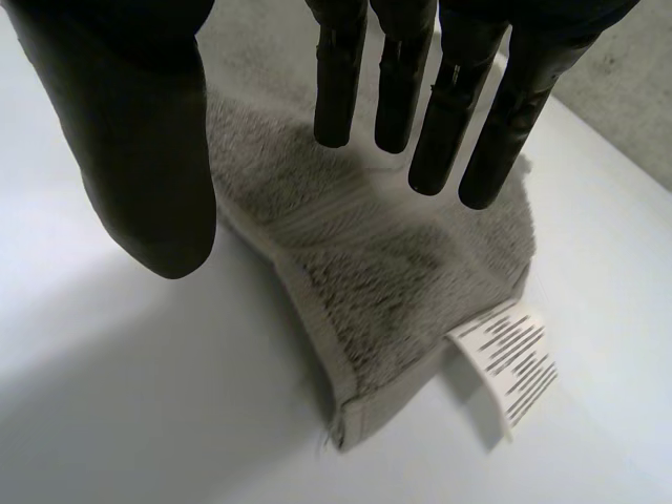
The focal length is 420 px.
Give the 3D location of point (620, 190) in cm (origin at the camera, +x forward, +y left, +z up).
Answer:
(46.0, -32.3, 6.5)

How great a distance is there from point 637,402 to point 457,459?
0.135 m

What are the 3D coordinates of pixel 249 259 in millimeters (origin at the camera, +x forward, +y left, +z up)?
(162, 32, -4)

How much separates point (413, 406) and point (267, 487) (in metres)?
0.062

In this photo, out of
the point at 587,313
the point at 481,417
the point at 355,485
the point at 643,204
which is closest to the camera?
the point at 355,485

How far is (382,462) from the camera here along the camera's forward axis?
0.138 m

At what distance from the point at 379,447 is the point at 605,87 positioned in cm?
65.2

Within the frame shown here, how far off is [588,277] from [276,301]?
237 millimetres

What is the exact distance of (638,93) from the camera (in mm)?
564

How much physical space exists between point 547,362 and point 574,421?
2.8 centimetres

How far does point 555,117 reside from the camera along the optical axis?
0.550 m

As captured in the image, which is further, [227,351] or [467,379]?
[467,379]

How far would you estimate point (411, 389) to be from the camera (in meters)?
0.156

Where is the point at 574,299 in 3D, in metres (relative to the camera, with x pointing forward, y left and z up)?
(0.257, -0.152, -0.032)

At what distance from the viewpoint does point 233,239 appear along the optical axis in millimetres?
164

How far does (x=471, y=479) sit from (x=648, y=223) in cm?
41.5

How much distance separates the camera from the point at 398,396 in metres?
0.152

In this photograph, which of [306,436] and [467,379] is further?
[467,379]

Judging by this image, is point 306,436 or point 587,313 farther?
point 587,313

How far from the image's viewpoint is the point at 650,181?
55.8cm

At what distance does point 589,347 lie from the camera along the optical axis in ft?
0.760

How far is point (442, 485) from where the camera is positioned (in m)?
0.141

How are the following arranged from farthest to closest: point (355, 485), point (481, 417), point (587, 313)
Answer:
point (587, 313), point (481, 417), point (355, 485)
